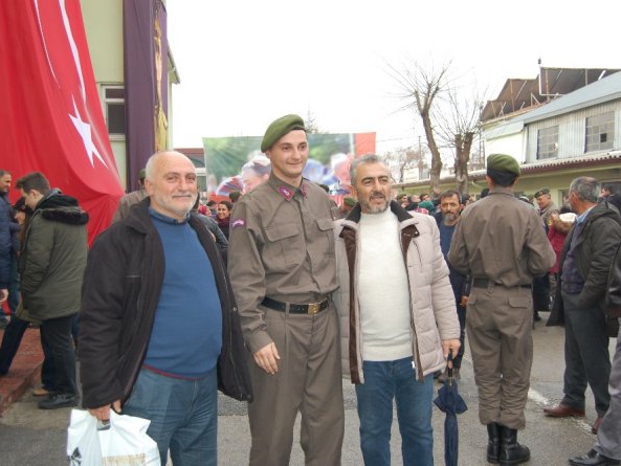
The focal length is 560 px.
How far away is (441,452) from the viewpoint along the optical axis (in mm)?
4211

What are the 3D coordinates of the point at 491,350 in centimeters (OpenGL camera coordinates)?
(133, -86, -415)

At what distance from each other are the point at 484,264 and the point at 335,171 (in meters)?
15.6

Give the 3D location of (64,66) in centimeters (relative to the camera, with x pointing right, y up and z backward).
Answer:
(-317, 214, -717)

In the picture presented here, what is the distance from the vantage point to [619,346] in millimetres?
3929

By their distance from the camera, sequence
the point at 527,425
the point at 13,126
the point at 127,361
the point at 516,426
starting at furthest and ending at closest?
the point at 13,126 > the point at 527,425 > the point at 516,426 > the point at 127,361

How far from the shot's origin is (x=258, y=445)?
2944 millimetres

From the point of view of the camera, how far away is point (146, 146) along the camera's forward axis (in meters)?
11.2

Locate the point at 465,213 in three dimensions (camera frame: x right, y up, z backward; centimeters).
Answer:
(121, 16, -441)

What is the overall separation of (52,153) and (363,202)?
4.84m

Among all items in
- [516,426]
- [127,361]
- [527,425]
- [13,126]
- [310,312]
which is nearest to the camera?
[127,361]

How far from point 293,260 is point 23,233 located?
3682 millimetres

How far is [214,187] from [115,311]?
17.1 meters

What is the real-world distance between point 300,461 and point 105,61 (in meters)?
9.64

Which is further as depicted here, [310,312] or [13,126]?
[13,126]

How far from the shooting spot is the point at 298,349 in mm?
2913

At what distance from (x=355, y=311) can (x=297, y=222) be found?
0.59 metres

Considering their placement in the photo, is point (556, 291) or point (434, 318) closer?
point (434, 318)

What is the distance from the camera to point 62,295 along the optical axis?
16.3 ft

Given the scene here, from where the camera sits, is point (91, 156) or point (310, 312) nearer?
point (310, 312)

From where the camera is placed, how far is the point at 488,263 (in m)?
4.12

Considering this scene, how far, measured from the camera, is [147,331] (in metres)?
2.47

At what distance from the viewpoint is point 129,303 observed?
8.06 ft
